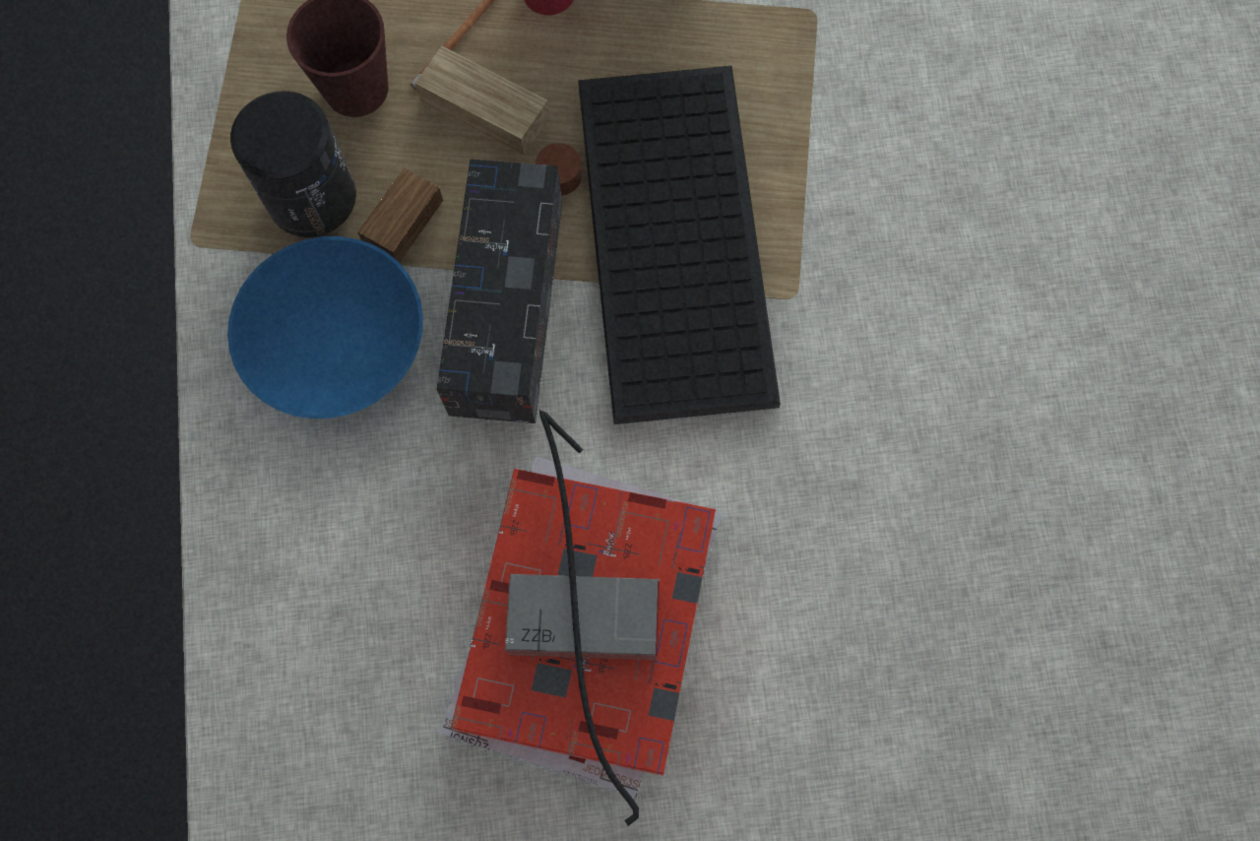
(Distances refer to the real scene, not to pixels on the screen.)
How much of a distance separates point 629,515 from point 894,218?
34.1cm

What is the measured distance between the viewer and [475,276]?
40.29 inches

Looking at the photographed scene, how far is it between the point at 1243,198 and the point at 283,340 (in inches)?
31.08

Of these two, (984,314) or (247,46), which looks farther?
(247,46)

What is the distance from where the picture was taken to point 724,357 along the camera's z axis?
3.458 feet

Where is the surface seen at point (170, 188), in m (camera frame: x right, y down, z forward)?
(-0.684, -0.345, 2.015)

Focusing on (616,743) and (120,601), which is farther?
(120,601)

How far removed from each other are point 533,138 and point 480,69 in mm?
71

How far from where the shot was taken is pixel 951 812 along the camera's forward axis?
3.175 ft

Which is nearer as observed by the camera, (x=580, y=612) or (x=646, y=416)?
(x=580, y=612)

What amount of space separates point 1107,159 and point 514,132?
49.1 centimetres

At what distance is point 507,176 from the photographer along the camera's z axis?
1048 mm

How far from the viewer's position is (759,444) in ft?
3.449

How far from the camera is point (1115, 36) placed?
1.157 m

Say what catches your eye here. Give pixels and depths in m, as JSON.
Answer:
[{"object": "cylinder", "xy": [564, 164], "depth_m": 1.100}]

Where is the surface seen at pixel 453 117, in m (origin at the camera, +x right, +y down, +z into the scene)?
(-0.149, -0.255, 1.139)

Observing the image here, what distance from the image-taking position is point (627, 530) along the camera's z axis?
3.231 feet

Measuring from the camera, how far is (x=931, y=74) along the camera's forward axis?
1.148 metres
